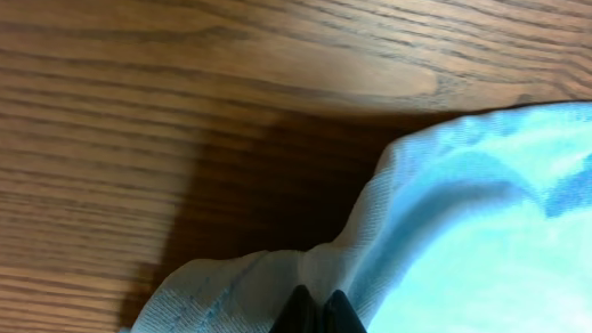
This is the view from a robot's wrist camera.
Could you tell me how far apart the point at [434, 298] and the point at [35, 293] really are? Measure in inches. Approx. 7.6 inches.
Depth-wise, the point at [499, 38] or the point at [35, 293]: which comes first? The point at [499, 38].
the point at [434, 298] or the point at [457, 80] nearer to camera The point at [457, 80].
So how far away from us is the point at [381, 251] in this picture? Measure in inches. Approx. 6.5 inches.
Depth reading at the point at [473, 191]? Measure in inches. Approx. 6.1 inches.
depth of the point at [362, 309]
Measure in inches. Approx. 6.9 inches.
